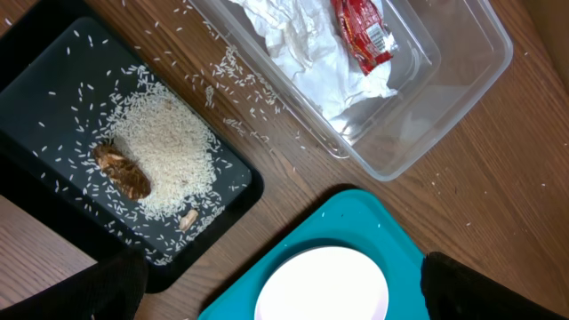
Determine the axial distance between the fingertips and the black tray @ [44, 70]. roughly 22.0 centimeters
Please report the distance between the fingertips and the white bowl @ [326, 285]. roughly 33.2 centimeters
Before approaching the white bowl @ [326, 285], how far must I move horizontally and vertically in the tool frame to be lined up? 5.5 centimeters to the right, then 25.3 centimeters down
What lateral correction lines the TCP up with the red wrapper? 8.9 centimeters to the right
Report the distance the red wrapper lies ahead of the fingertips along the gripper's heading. roughly 27.1 centimeters
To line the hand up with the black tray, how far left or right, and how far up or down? 23.8 centimeters to the left, then 2.9 centimeters up
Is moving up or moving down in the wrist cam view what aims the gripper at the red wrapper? up
